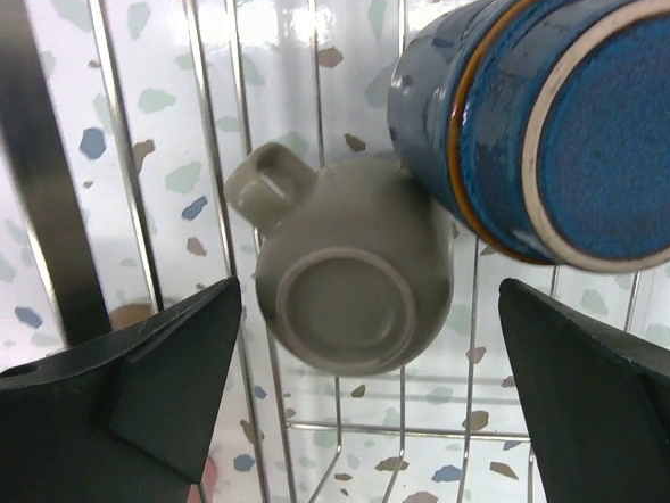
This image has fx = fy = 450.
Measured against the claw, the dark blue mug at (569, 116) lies right.
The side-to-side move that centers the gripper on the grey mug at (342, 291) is 7 millimetres to the left.
